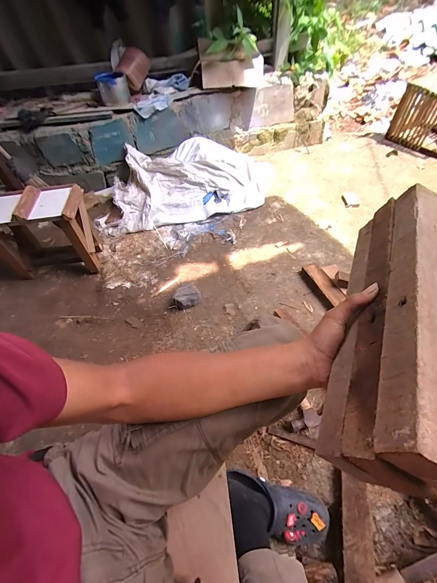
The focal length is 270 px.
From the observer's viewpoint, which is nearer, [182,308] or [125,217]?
[182,308]

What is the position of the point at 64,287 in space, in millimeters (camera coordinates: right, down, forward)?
(-673, -19, 1169)

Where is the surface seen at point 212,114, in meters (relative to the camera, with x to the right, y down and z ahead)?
(-0.032, -0.975, 1.478)

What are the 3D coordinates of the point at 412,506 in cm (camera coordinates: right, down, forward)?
(47.0, 51.8, 64.6)

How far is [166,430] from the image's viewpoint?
0.362m

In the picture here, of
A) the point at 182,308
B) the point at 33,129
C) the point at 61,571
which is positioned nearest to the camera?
the point at 61,571

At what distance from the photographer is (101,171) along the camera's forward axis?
1.525 meters

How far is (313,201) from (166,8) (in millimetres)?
1220

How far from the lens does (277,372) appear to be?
33.1cm

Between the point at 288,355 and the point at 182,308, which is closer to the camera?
the point at 288,355

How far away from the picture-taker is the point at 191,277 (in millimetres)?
1134

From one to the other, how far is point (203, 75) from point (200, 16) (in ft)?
0.939

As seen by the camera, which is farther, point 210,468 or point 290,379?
point 210,468

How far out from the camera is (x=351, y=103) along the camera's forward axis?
76.82 inches

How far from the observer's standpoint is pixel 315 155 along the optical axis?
1.686 metres

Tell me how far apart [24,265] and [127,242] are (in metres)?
0.435

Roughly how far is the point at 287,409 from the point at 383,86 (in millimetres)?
2601

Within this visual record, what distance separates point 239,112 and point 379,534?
1.824 m

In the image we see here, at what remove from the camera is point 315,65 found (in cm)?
155.4

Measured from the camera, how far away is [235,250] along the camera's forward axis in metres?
1.201

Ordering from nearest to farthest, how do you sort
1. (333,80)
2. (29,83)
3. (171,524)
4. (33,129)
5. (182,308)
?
(171,524), (182,308), (33,129), (29,83), (333,80)

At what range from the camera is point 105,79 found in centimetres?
137.0

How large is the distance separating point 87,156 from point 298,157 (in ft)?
4.091
